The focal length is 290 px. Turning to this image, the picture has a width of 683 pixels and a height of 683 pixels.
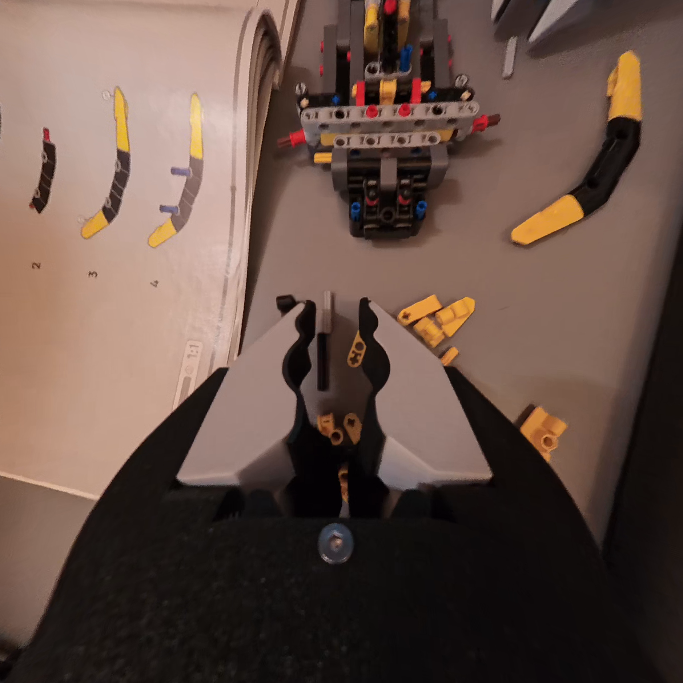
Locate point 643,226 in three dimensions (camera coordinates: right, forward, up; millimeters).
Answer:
(163, 157, 62)

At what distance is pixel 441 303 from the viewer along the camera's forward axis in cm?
16.1

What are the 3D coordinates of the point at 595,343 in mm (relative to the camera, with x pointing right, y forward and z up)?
(133, 153, -1)

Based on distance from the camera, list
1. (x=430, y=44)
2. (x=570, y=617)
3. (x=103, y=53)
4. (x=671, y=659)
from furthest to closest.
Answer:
(x=430, y=44) > (x=103, y=53) > (x=671, y=659) > (x=570, y=617)

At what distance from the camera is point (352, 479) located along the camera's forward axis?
14.9 centimetres

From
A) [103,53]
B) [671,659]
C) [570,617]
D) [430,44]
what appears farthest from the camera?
[430,44]

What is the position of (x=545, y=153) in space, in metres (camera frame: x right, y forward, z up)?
(0.116, 0.165, 0.107)

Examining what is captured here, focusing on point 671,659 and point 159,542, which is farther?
point 671,659

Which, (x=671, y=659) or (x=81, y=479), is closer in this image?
(x=671, y=659)

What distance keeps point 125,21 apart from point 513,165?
0.717 feet

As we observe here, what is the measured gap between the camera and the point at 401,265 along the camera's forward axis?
0.164 m

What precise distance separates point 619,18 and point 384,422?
276mm

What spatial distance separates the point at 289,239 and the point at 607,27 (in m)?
0.224

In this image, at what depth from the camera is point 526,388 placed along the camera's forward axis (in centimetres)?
15.3

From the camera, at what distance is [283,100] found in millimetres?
179

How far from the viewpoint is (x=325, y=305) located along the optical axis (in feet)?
0.531

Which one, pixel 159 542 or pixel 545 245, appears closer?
pixel 159 542

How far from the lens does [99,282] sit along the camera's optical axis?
169 mm

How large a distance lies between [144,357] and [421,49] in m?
0.237

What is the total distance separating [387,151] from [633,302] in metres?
0.152

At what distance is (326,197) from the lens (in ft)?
0.560

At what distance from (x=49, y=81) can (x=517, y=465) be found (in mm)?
269

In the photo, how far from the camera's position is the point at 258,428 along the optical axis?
7.5 cm
